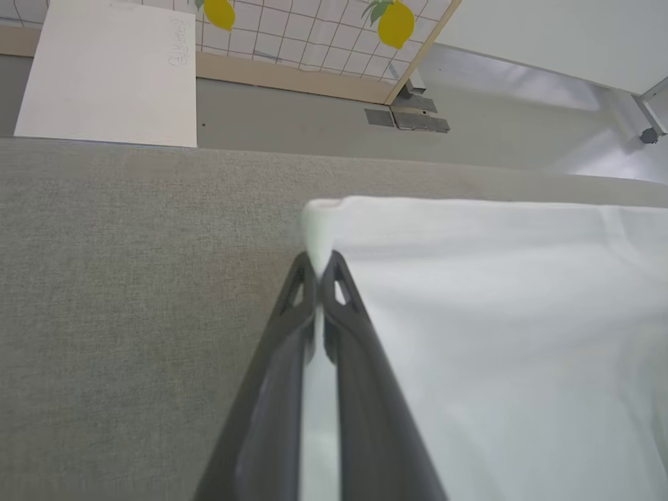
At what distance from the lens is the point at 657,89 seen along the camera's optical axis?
4.107ft

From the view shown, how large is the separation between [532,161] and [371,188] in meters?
0.898

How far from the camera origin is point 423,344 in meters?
0.209

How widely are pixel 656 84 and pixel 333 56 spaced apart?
51.30 inches

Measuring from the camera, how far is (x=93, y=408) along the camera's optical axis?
140mm

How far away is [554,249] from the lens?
28.0 cm

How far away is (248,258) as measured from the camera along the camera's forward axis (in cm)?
19.3

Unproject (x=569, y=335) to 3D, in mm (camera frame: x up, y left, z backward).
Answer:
(-61, -168, -257)

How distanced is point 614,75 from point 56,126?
1547mm

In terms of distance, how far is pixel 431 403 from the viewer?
19.6 cm

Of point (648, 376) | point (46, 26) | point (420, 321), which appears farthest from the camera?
point (46, 26)

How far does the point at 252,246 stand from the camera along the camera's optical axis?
197mm

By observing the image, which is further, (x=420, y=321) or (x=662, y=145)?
(x=662, y=145)

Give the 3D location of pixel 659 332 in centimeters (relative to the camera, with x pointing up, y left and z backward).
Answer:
(-6.6, -26.0, -28.5)

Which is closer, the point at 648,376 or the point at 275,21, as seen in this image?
the point at 648,376

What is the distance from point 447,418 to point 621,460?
0.133 metres

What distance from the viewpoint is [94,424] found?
13.7 centimetres

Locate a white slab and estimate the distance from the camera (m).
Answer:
[105,77], 0.432 m

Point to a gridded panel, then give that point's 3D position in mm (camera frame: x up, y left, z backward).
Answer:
(307, 35), at (400, 49, -616)
